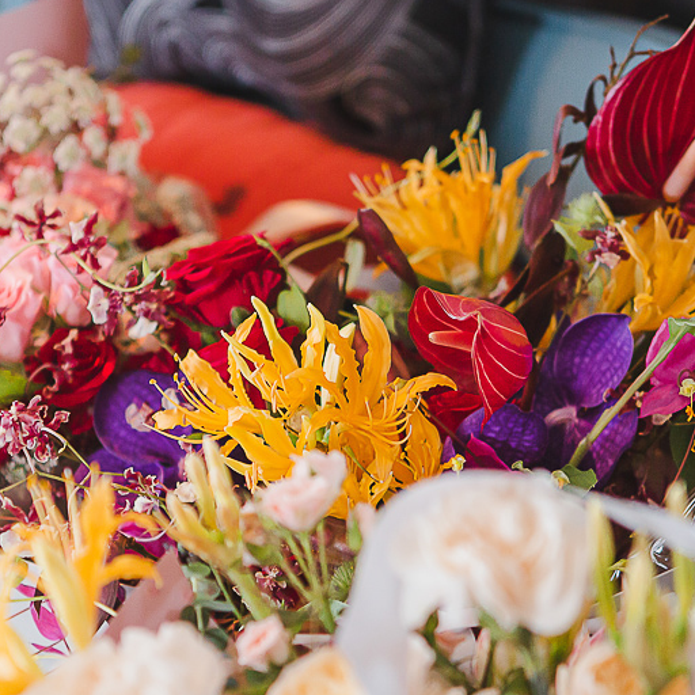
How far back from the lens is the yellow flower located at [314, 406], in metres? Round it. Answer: 0.66 m.
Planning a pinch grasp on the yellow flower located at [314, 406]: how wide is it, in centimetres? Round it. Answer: 11 cm.
